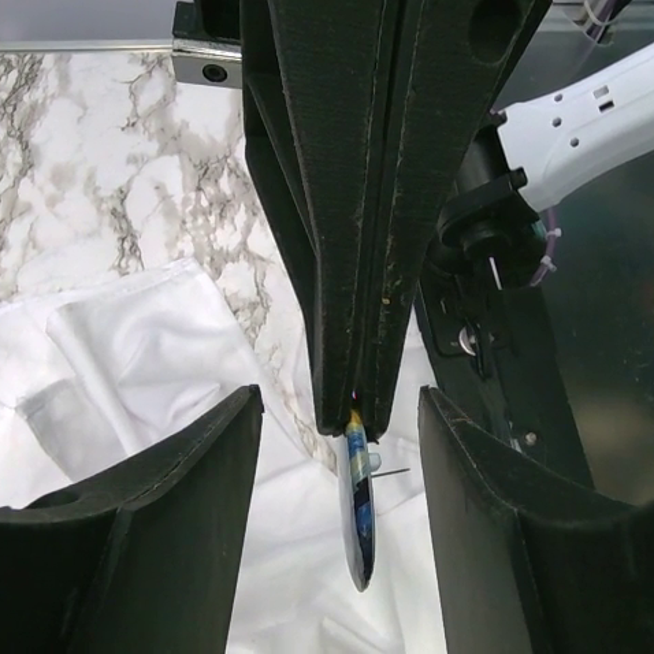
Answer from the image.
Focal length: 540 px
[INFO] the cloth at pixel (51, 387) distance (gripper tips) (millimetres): 274
